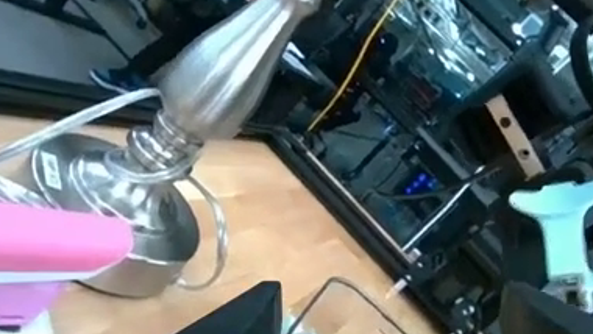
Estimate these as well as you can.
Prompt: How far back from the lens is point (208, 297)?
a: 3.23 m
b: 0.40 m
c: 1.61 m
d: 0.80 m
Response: b

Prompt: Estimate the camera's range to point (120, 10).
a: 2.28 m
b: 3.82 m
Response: b

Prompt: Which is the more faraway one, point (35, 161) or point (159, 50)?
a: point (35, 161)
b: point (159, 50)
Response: b

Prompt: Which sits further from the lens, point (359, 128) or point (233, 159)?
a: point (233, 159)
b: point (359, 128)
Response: b

